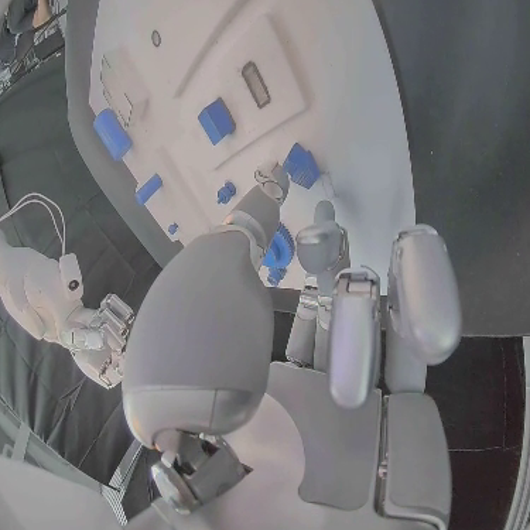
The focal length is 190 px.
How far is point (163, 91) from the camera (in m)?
0.141
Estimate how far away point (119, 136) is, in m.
0.196
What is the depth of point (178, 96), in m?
0.138
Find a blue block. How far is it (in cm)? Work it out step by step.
Position in the image: (216, 120)
Opposite edges: (208, 106), (225, 136)
Span in the image = sqrt((225 - 208)^2 + (136 - 106)^2) = 34 px
Real span: about 2.3 cm
Distance = focal length * real span / span in the image = 190 * 2.3 / 34 = 12.9 cm
